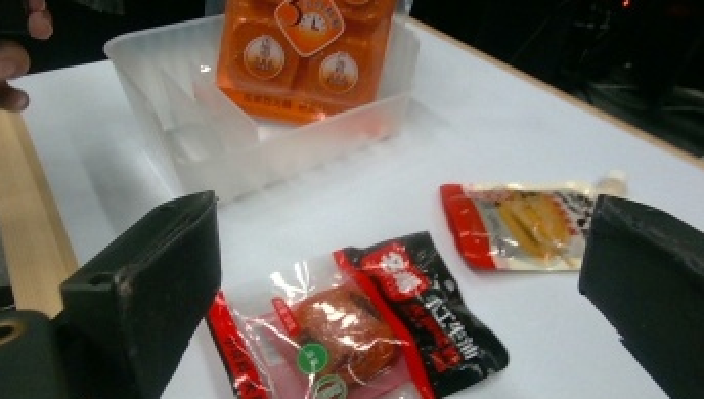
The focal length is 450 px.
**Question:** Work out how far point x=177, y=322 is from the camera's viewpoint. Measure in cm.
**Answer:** 7.6

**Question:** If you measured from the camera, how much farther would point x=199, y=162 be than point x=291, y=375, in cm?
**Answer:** 7.0

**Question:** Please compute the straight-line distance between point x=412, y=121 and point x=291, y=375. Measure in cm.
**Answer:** 29.5

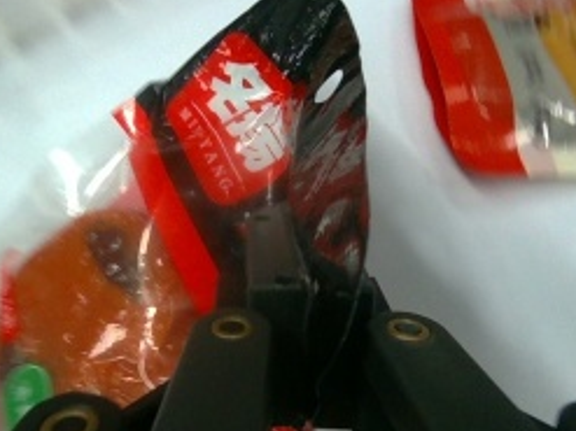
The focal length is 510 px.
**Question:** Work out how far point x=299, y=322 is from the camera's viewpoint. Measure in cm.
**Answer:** 7.9

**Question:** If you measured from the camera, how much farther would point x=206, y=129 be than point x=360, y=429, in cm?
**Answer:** 2.8

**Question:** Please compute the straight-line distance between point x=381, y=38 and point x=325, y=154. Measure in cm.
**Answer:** 12.5

